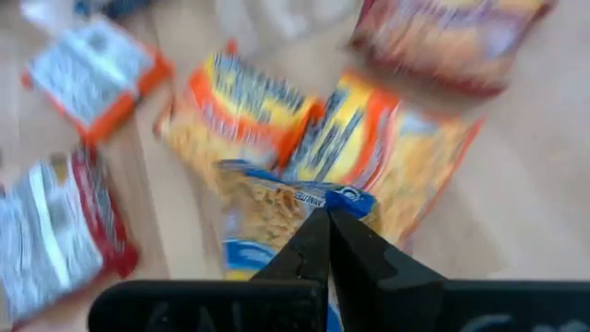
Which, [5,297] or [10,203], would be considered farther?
[10,203]

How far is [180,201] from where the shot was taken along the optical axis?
262 millimetres

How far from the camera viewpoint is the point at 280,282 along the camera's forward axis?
35 mm

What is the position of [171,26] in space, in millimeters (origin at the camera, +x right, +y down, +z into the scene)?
(-142, -160, 336)

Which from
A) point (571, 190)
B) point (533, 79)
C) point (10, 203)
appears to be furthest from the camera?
point (10, 203)

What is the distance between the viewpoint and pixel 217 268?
23.6 cm

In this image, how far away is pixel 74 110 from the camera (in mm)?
286

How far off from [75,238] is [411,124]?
0.270 meters

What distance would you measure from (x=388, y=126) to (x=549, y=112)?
126mm

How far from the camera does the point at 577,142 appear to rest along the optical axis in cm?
21.0

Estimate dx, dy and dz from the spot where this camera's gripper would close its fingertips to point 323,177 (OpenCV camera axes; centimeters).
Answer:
(0.8, -1.1, 10.3)

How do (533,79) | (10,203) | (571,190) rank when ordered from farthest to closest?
(10,203)
(533,79)
(571,190)

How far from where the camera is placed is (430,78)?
225 millimetres

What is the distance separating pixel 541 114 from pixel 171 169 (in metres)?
0.305

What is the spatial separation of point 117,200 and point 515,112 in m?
0.340

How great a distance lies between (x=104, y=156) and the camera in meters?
0.296

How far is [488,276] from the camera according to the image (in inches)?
7.71

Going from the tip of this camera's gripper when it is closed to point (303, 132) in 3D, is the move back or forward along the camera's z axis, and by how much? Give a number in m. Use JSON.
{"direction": "forward", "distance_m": 0.118}

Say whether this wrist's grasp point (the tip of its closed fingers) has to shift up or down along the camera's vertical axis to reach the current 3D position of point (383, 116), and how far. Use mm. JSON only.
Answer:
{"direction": "up", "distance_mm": 54}

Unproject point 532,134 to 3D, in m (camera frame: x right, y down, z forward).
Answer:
(0.174, -0.025, 0.218)

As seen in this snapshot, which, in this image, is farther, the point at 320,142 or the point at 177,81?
the point at 177,81

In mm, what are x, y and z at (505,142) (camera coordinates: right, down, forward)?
(155, -19, 220)

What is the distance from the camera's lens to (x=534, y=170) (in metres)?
0.210

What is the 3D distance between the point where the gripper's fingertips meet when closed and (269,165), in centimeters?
12.0

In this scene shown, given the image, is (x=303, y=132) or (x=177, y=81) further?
(x=177, y=81)

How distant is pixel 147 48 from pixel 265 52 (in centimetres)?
12.0

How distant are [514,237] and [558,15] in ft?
0.622
